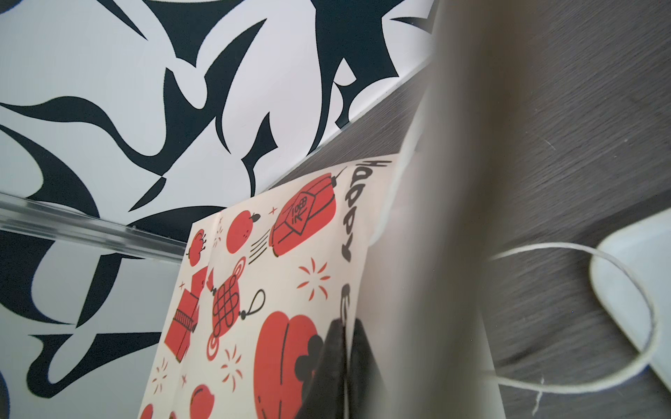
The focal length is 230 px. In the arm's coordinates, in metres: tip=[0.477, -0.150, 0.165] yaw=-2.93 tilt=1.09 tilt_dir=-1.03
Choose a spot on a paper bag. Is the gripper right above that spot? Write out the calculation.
Paper bag: pixel (254, 290)
Going straight down, the gripper lands at: (431, 342)
Offset right in the image ≈ -0.073 m
Offset up in the image ≈ 0.027 m
Image right, in the arm's axes = (cos(yaw), sin(yaw)) = (cos(-2.93), sin(-2.93)) = (-0.978, -0.210)
Image up, in the arm's axes = (-sin(yaw), cos(yaw)) = (0.210, -0.978)
Move = offset right · image right + offset up · image up = -0.073 · (-0.978, -0.210) + 0.027 · (0.210, -0.978) = (0.077, -0.011) m
Target = tip + move = (0.477, -0.150) + (0.077, -0.011) = (0.554, -0.161) m
Length of the move = √(0.077² + (-0.011)²) = 0.078 m
Lined up (within 0.02 m)? 0.078 ≥ 0.02, so no
